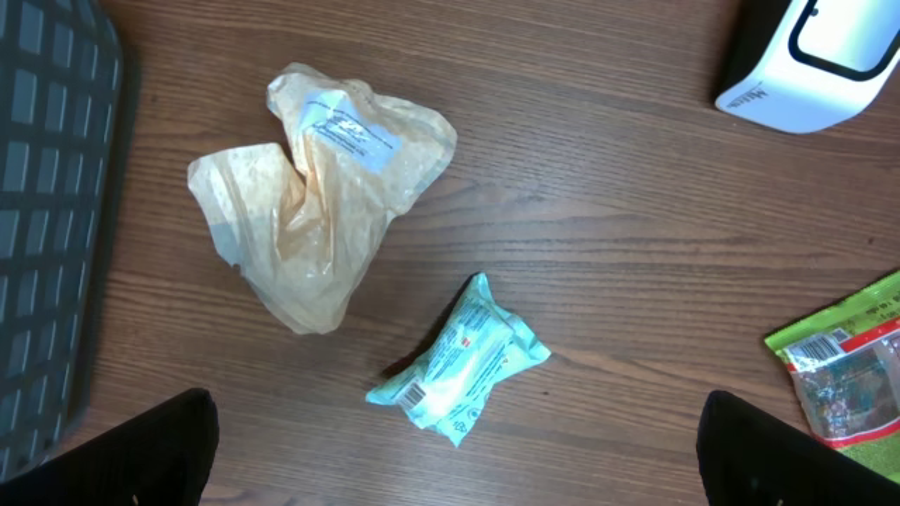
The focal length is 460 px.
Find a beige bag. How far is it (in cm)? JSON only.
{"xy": [298, 219], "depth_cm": 30.4}
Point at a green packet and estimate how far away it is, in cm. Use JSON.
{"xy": [836, 349], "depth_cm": 39.6}
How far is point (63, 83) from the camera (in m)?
0.272
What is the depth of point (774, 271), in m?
0.392
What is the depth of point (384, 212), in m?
0.349
